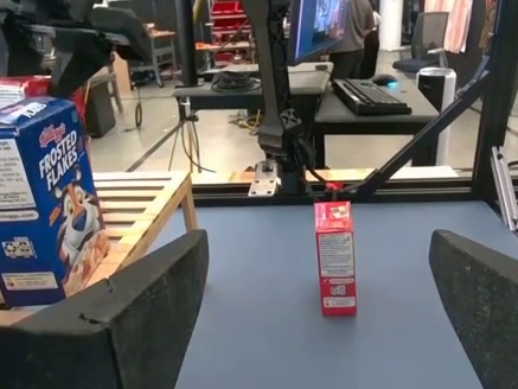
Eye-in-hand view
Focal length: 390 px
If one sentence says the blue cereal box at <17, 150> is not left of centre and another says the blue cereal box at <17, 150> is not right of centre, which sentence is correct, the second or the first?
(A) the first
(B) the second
B
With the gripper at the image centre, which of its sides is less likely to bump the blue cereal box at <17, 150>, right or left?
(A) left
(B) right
B
